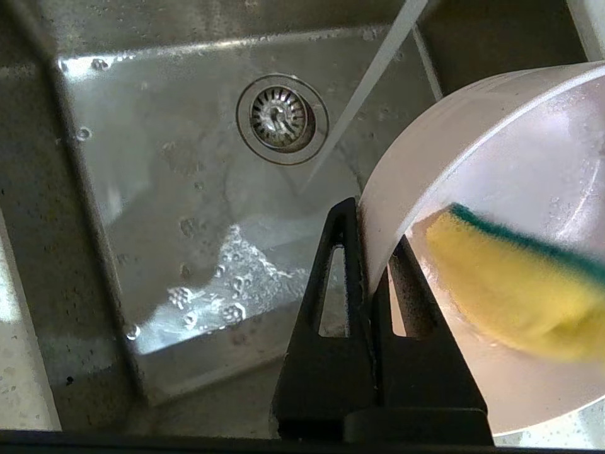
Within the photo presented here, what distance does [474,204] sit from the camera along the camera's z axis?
0.547ft

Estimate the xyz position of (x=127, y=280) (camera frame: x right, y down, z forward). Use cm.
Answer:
(-18.6, 5.7, 44.4)

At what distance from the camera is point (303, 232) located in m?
0.502

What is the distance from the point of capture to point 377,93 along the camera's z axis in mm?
558

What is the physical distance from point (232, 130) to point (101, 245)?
196 millimetres

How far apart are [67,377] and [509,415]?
0.829 feet

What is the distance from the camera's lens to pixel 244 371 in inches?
17.55

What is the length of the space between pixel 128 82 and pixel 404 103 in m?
0.351

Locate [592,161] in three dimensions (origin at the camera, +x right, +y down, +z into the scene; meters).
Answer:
(0.115, -0.026, 0.157)

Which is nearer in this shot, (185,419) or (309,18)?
(185,419)

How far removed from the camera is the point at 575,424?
0.307 metres

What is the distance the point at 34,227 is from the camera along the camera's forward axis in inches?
11.18

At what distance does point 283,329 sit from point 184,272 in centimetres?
12.8

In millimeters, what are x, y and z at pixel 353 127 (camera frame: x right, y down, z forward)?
(69, -132, 543)

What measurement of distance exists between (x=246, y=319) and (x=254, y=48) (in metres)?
0.335

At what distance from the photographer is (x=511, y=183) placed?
0.163 metres

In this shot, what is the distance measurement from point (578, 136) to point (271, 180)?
0.381m

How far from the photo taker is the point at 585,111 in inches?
5.61

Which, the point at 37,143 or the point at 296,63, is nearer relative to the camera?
the point at 37,143

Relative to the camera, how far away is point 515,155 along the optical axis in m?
0.156

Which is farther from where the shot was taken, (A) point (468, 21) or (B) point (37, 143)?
(A) point (468, 21)
